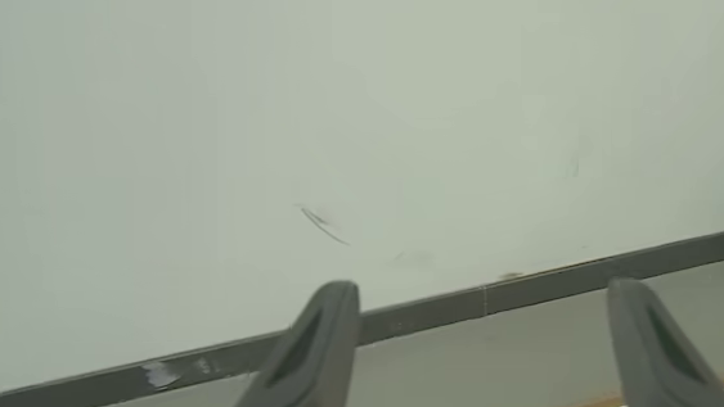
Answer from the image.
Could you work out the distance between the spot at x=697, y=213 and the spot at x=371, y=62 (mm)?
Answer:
431 mm
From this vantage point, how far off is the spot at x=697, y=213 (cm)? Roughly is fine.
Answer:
68 cm
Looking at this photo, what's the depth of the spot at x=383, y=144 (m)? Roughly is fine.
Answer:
0.59 m
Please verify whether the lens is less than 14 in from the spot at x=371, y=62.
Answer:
no
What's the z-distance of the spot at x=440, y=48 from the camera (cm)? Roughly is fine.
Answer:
54 cm
